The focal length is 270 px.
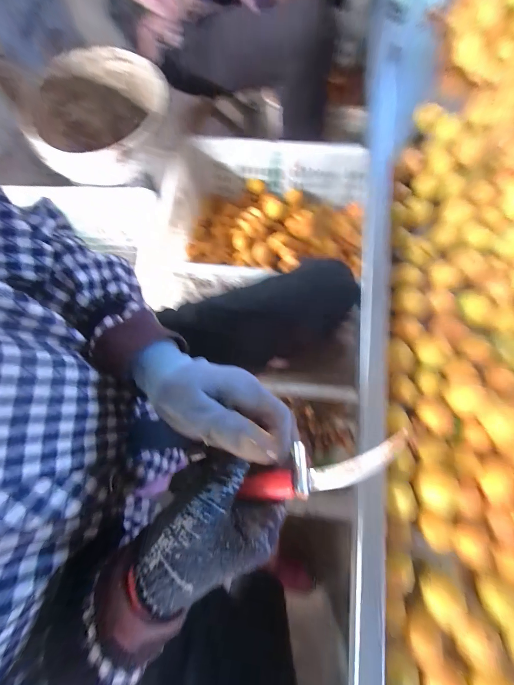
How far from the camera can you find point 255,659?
33.1 cm

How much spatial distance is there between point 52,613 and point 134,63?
0.977 metres

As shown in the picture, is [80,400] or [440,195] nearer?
[80,400]

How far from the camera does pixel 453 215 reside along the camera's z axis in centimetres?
38.9

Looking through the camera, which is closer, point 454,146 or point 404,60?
point 454,146

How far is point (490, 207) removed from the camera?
38.6 cm

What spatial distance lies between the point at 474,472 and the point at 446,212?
350 mm

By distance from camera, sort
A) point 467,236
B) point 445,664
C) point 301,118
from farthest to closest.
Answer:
point 301,118, point 467,236, point 445,664

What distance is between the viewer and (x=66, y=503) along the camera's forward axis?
17.9cm

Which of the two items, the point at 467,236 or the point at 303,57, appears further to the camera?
the point at 303,57

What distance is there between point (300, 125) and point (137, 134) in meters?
0.414

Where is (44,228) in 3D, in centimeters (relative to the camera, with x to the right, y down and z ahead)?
(-19.0, -10.2, 24.1)

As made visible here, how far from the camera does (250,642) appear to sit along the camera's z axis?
0.350 m

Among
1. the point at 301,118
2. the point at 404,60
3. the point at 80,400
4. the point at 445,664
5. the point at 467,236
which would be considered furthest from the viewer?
the point at 301,118

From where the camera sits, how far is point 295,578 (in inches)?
24.88

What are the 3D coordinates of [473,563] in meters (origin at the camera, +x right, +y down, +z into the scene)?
(0.230, 0.235, 0.286)

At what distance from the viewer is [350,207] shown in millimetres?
786

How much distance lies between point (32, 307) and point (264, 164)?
0.682m

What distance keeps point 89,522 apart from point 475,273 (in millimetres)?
503

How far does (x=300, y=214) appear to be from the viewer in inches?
28.03

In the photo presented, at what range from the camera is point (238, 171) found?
719 mm

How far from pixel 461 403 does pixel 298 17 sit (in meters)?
0.747

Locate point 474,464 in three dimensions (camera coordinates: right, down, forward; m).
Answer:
(0.245, 0.138, 0.304)
